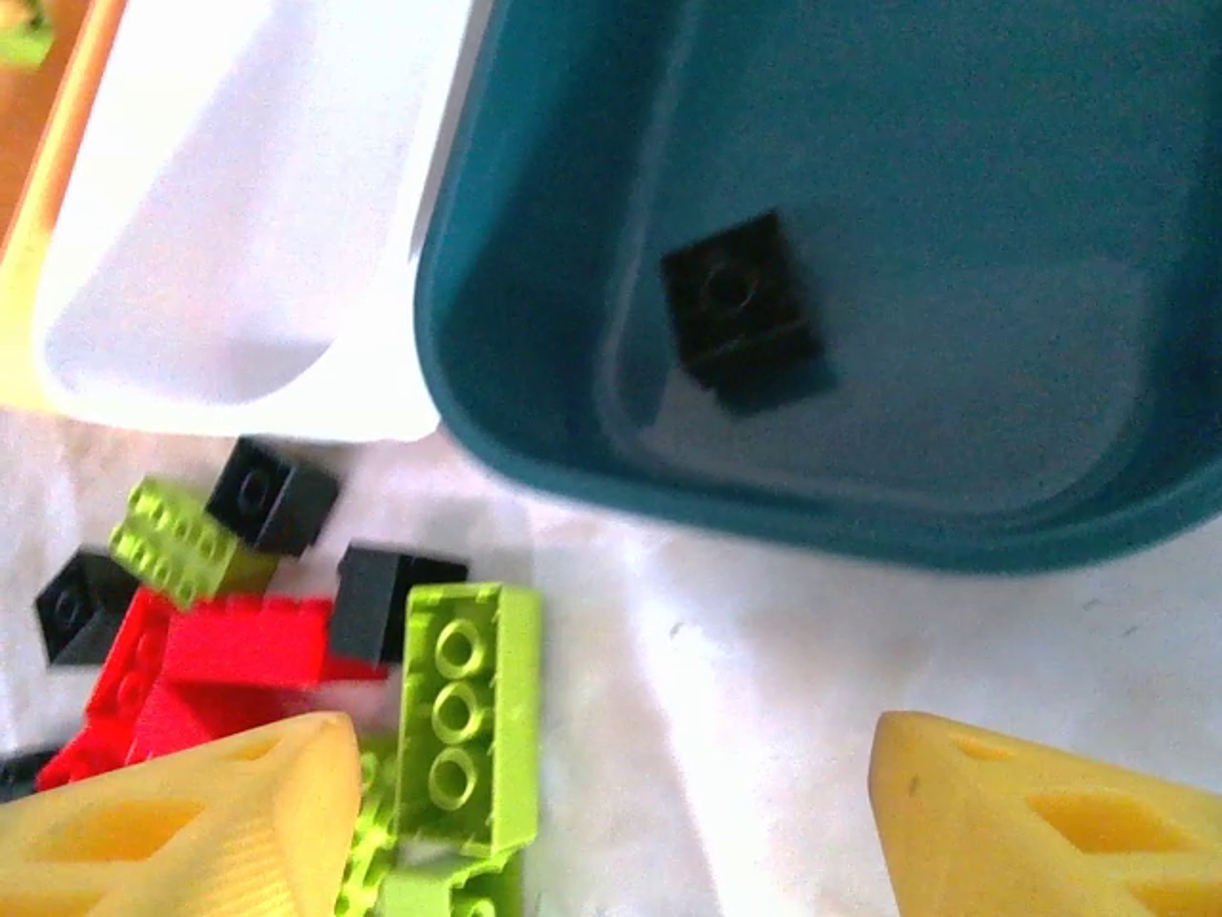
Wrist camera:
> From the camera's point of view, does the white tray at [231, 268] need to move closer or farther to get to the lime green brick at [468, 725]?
closer
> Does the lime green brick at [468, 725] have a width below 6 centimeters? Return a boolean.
True
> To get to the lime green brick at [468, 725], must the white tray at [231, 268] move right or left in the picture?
right
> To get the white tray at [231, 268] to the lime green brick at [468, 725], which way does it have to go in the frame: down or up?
down
